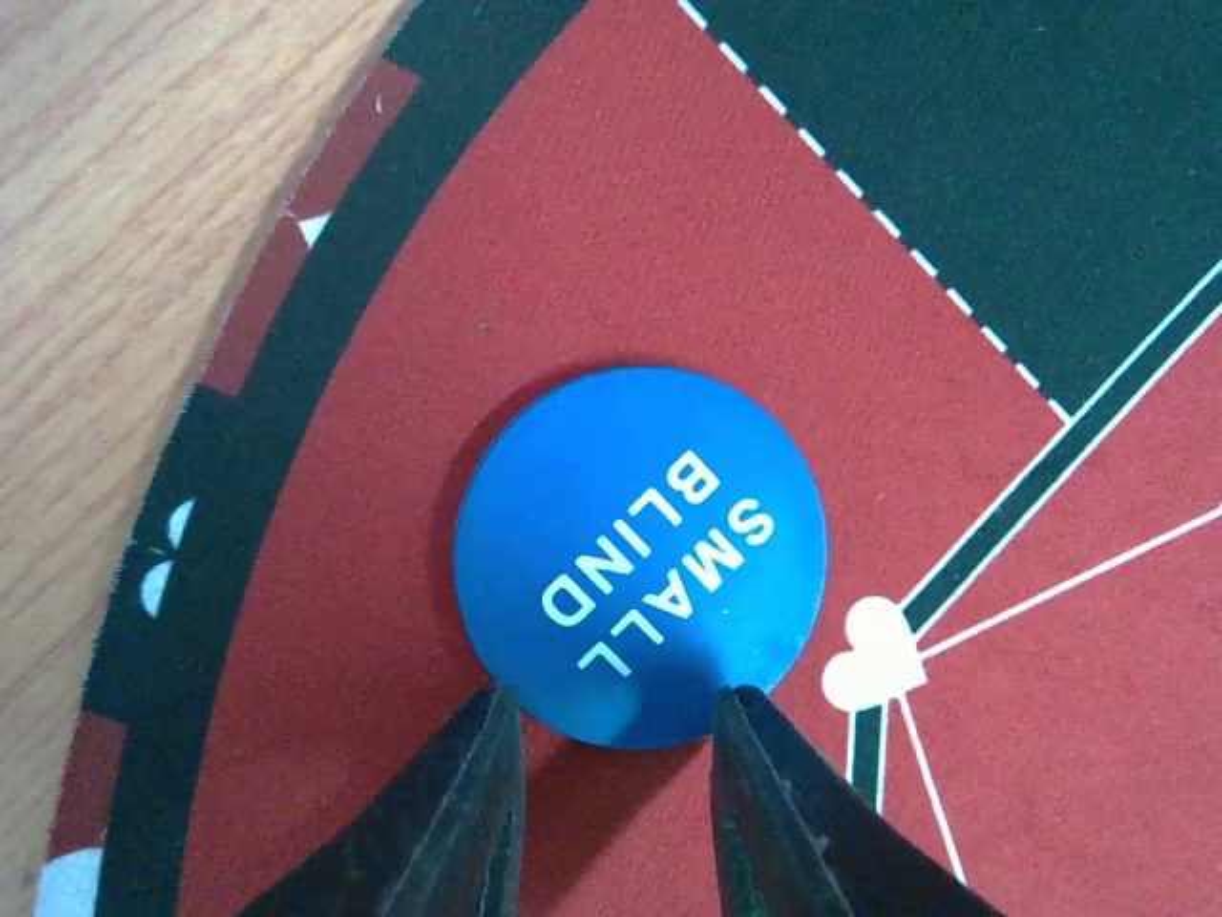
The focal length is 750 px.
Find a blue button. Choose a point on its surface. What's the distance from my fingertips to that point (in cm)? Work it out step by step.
Where the fingertips would meet: pixel (615, 734), depth ≈ 9.5 cm
Blue button: pixel (642, 533), depth ≈ 9.5 cm
Forward = object depth − fingertip depth = 9.5 − 9.5 = 0.0 cm
Right of the fingertips ≈ 0.3 cm
Down from the fingertips ≈ -2.6 cm
Distance = √(forward² + right² + down²) = √(0.0² + 0.3² + (-2.6)²) = 2.6 cm
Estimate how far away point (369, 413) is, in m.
0.091
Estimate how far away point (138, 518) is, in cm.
8.8
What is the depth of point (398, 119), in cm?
9.1
